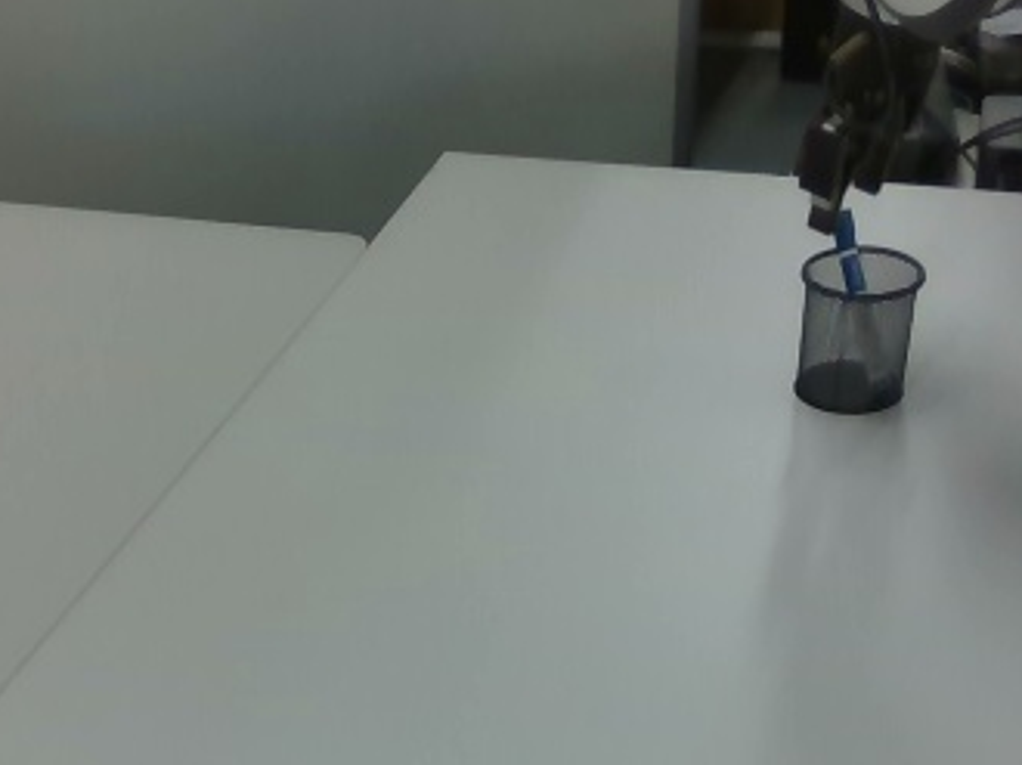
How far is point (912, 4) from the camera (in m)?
1.149
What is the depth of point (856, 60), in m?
1.323
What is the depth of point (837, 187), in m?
1.377
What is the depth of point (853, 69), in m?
1.329
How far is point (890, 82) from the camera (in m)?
1.324
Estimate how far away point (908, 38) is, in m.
1.300
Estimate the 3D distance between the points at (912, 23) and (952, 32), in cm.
2.5
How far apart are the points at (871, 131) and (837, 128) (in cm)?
3.9
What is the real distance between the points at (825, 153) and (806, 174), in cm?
2.7
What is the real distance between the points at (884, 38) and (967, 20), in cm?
16.4
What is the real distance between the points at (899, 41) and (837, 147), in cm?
8.0
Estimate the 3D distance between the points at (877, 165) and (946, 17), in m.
0.304
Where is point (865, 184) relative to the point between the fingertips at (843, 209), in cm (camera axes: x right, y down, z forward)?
2.0, -2.2, 1.3
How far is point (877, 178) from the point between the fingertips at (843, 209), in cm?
3.6
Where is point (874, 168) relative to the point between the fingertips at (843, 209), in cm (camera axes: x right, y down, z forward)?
2.3, -3.1, -0.1
